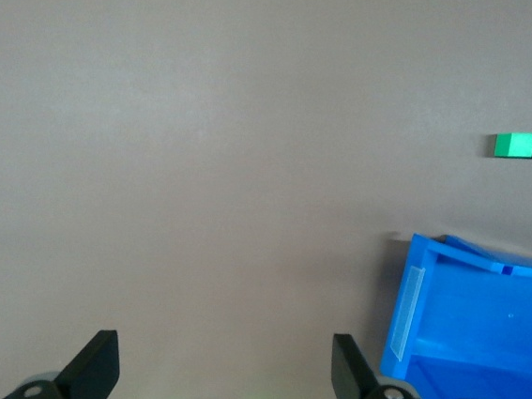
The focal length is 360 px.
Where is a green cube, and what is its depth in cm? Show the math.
Position in the image: (518, 144)
Opposite edges: (515, 132), (515, 157)
Span in pixels = 157 - 132 = 25 px
Physical span ~ 3.6 cm
Distance from the camera = focal length * physical span / span in pixels = 360 * 3.6 / 25 = 51.8 cm
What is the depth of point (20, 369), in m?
0.687
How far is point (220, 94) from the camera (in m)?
0.571
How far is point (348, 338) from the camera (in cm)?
14.5
